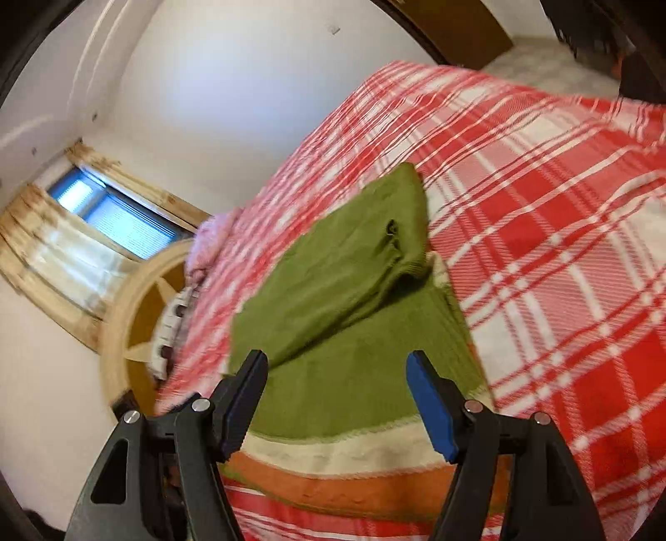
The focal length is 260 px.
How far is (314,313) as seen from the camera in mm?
290

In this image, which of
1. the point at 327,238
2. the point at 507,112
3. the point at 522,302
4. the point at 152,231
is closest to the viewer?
the point at 522,302

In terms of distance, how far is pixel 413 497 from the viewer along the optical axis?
119mm

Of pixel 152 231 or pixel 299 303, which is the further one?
pixel 152 231

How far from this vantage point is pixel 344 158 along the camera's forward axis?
0.525 m

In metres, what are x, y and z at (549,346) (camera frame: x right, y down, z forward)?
(0.122, 0.034, 0.105)

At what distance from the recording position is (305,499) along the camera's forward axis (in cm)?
17.5

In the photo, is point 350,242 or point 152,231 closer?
point 350,242

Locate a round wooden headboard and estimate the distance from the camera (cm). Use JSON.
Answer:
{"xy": [125, 316], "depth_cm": 123.0}

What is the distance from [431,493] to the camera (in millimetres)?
113

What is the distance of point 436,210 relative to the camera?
0.753ft

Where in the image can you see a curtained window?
[104,216]

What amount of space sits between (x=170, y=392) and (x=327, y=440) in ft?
3.619

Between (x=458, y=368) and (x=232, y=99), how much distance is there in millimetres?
2393

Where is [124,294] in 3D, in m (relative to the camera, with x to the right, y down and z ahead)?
(-1.411, 0.050, 1.278)

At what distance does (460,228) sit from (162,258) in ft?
6.558

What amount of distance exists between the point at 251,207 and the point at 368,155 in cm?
108.9

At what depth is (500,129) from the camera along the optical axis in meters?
0.197

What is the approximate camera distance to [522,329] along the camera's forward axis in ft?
0.406
